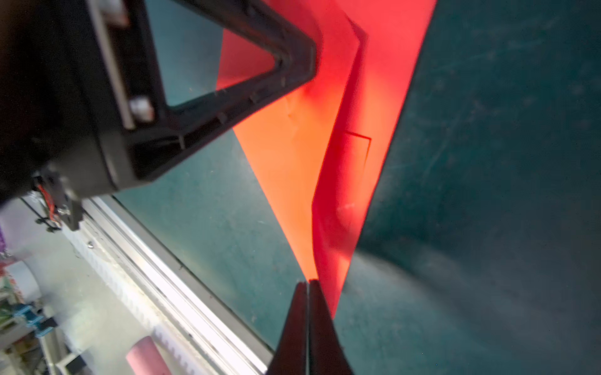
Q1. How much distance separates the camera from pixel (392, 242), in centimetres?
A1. Approx. 10.2 centimetres.

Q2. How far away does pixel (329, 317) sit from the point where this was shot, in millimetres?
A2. Approx. 72 millimetres.

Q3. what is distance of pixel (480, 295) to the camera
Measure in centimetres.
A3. Approx. 9.2 centimetres.

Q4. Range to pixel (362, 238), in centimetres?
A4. Approx. 10.9 centimetres.

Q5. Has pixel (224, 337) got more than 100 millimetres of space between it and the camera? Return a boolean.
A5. True

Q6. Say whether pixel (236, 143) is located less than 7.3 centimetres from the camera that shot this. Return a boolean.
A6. False

